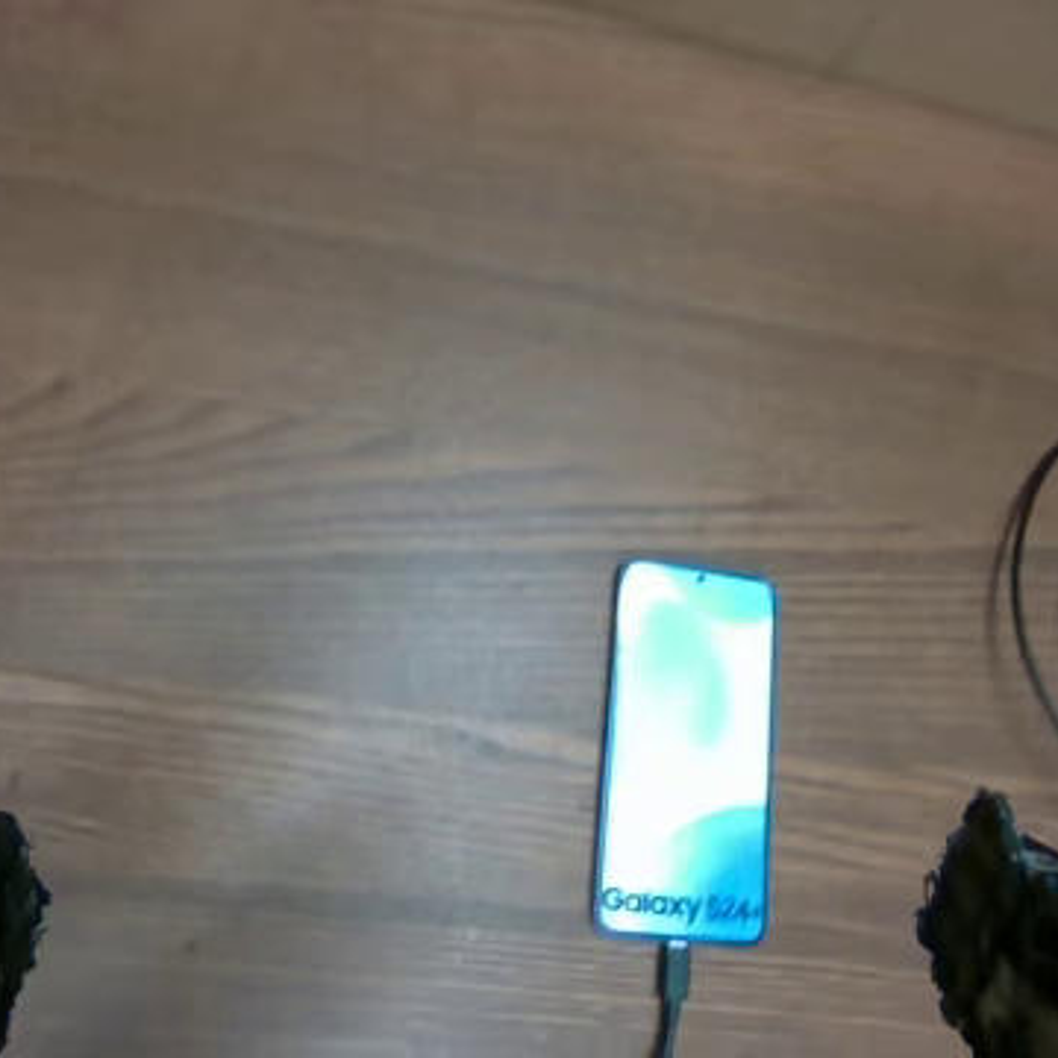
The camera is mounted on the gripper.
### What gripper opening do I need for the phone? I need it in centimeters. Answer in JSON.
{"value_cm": 7.5}

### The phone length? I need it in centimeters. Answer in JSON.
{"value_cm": 15.6}

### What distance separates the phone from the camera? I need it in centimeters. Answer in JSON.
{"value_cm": 41.0}

